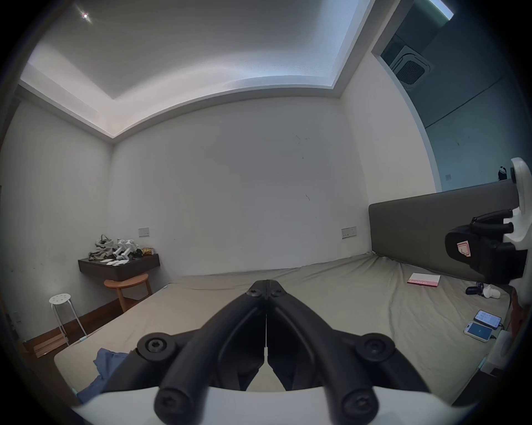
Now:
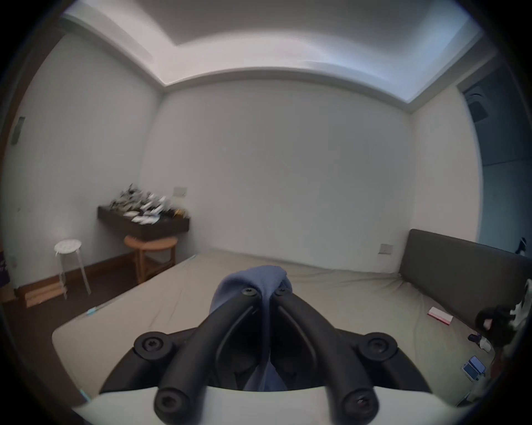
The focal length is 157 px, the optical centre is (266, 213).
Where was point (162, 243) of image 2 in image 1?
[135, 280]
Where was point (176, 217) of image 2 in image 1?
[145, 255]
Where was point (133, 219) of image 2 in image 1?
[107, 263]
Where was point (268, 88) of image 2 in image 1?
[199, 118]
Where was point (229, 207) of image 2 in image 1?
[188, 236]
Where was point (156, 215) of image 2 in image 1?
[127, 256]
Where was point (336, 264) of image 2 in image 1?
[301, 261]
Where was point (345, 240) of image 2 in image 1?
[302, 235]
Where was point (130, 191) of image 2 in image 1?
[102, 241]
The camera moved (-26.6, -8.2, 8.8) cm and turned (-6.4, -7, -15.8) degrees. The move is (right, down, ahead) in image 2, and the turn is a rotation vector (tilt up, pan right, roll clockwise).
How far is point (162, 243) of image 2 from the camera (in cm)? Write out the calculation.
Same point in image 1: (135, 280)
Lens distortion: too large to triangulate
Depth by eye ≈ 101.3 cm
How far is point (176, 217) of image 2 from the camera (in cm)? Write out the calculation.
Same point in image 1: (145, 255)
Lens distortion: too large to triangulate
Depth by eye ≈ 136.9 cm
